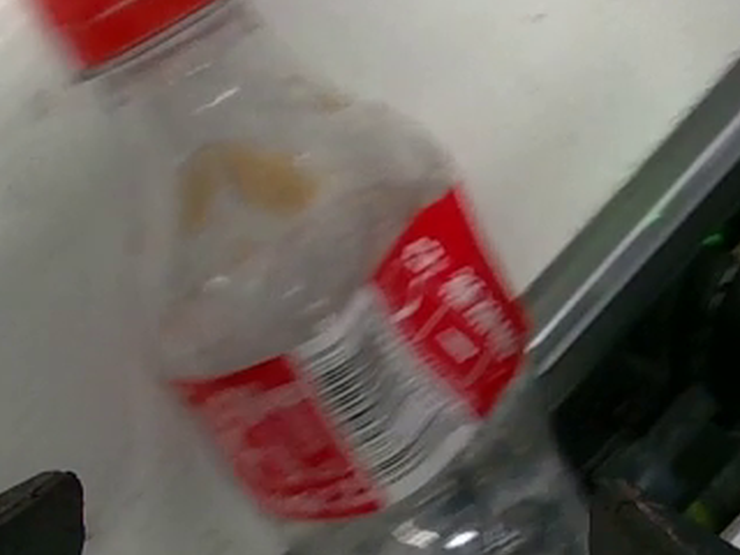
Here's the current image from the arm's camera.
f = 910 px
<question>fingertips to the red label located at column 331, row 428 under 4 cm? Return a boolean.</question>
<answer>true</answer>
